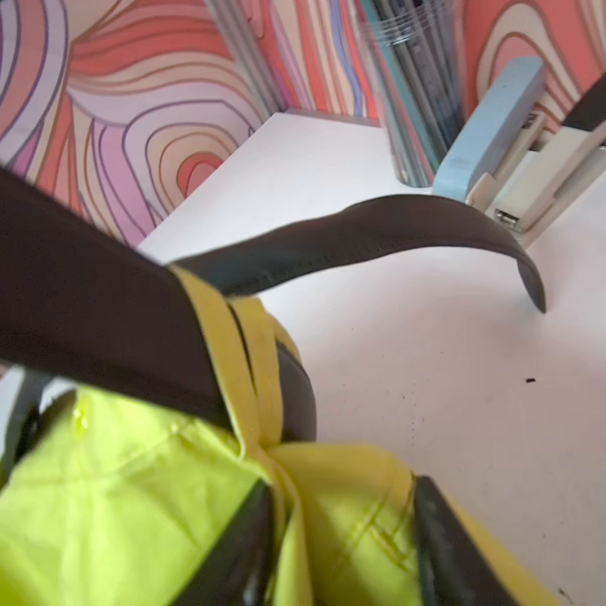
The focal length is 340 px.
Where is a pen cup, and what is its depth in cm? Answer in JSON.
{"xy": [409, 32], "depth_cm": 26.6}
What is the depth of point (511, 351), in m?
0.253
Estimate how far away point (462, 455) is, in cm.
23.0
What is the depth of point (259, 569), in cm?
6.3
